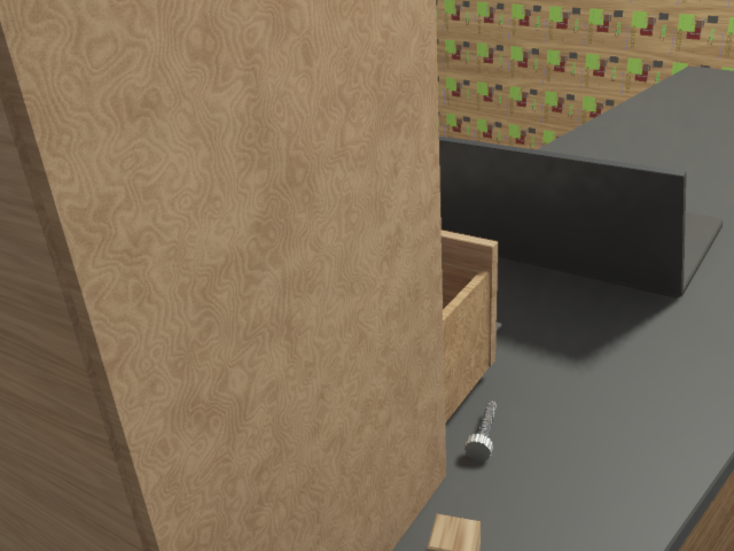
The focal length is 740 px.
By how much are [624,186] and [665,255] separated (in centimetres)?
11.0

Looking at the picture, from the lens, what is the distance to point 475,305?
27.07 inches

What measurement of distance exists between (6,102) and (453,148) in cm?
65.8

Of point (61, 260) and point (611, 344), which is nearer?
point (61, 260)

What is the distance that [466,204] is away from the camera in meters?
0.93

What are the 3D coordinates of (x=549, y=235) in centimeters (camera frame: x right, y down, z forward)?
(22.2, -4.8, 90.0)

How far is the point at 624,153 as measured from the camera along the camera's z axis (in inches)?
50.53

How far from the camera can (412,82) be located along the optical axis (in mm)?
452

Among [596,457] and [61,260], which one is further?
[596,457]

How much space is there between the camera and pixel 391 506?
1.851ft

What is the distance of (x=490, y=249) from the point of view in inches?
27.15

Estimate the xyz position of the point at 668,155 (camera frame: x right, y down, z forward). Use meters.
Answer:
(0.509, -0.203, 1.260)

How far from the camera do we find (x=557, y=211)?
85.6 cm

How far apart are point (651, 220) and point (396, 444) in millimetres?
415

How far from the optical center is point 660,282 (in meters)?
0.87

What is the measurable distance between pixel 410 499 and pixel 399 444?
67 millimetres

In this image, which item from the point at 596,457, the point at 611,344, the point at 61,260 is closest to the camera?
the point at 61,260

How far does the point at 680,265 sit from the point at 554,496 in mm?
340

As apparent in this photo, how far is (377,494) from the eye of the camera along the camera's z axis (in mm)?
538

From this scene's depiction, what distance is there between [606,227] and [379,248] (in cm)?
45.9

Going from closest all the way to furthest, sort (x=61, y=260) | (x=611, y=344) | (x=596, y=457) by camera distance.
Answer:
(x=61, y=260), (x=596, y=457), (x=611, y=344)

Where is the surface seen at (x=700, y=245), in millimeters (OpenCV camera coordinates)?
(428, -39, 958)
